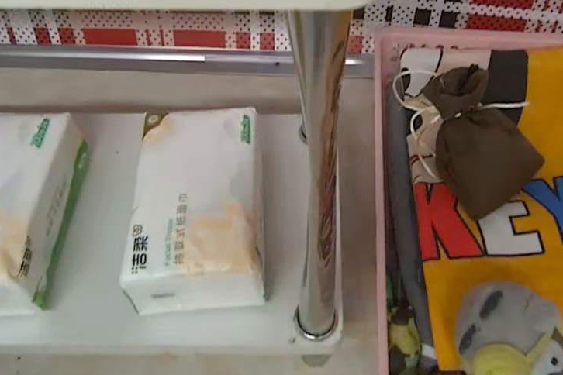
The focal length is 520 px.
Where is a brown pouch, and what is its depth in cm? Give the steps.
Position in the image: (489, 159)
Edges: (433, 77), (511, 197)
Size in the image = √((511 − 433)² + (197 − 77)²) = 143 px
Real size ≈ 10.8 cm
Depth = focal length × real size ÷ size in the image = 520 × 10.8 ÷ 143 = 39.3 cm
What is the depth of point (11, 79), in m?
0.620
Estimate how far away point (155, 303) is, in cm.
35.7
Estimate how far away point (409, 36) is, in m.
0.533
